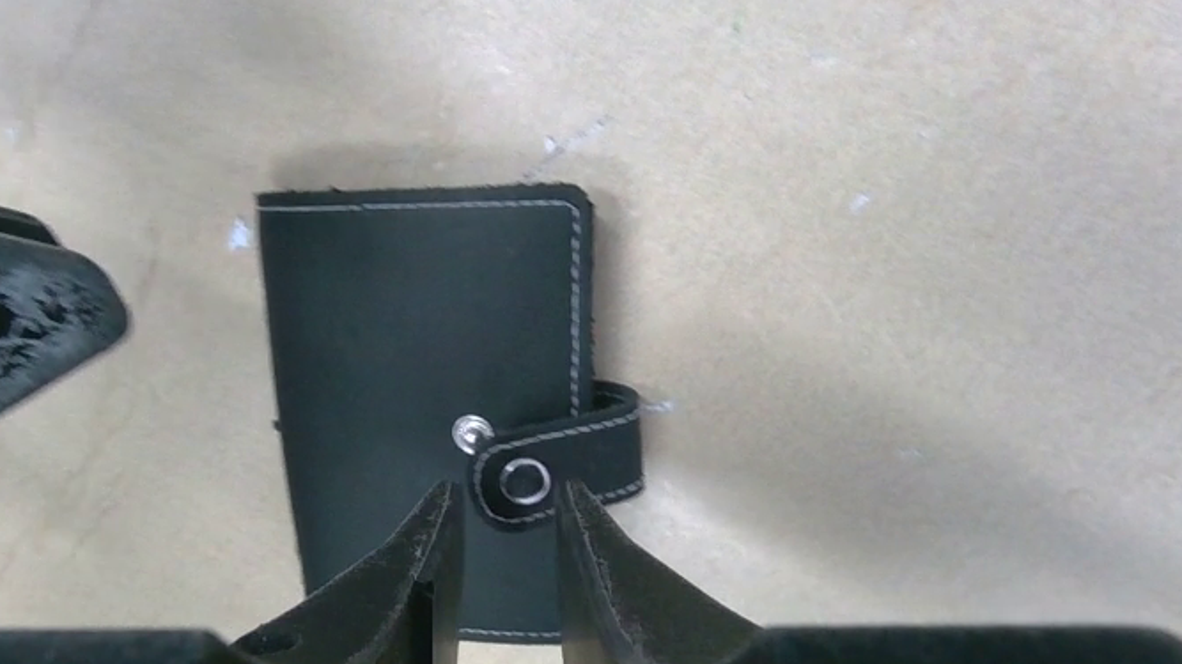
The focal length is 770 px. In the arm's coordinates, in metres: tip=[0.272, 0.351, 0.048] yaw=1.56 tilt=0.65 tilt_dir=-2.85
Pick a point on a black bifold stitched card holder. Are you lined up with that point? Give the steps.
Black bifold stitched card holder: pixel (426, 280)
Where the gripper would land if lowered straight down: (510, 491)
Gap right in the image ~ -0.020 m
Gap up in the image ~ 0.039 m
Image right, in the arm's axes = (cos(yaw), sin(yaw)) = (cos(1.56), sin(1.56)) = (0.011, 1.000)
Image up, in the arm's axes = (-sin(yaw), cos(yaw)) = (-1.000, 0.011)
Move = gap right * image right + gap up * image up = -0.020 * (0.011, 1.000) + 0.039 * (-1.000, 0.011) = (-0.039, -0.020) m
Target = tip + move = (0.272, 0.351) + (-0.039, -0.020) = (0.233, 0.331) m
Distance to move = sqrt((-0.039)**2 + (-0.020)**2) = 0.044 m
Lined up (within 0.02 m)? 0.044 >= 0.02, so no
